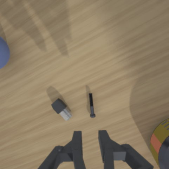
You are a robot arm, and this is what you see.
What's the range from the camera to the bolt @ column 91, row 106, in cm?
18.4 cm

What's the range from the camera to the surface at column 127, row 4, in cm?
16.4 cm

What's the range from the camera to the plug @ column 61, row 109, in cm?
18.4 cm

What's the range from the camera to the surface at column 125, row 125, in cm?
18.9 cm

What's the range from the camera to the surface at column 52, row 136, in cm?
20.6 cm

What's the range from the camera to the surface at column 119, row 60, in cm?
17.6 cm

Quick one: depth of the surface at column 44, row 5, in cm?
17.5 cm

